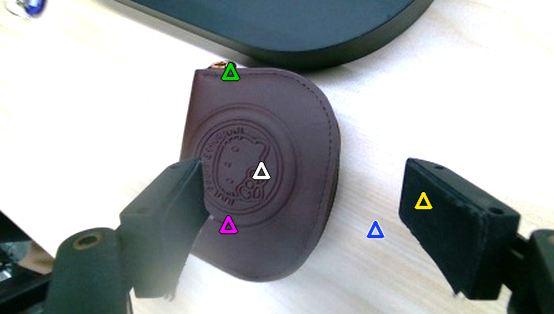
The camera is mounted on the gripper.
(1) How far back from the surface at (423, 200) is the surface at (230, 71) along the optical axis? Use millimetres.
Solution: 61
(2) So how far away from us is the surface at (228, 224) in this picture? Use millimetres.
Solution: 146
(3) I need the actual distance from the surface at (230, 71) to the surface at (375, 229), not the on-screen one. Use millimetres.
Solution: 113
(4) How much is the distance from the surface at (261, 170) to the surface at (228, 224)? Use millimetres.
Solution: 33
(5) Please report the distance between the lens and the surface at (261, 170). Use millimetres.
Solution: 141
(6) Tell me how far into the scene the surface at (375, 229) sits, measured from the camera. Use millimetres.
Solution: 152
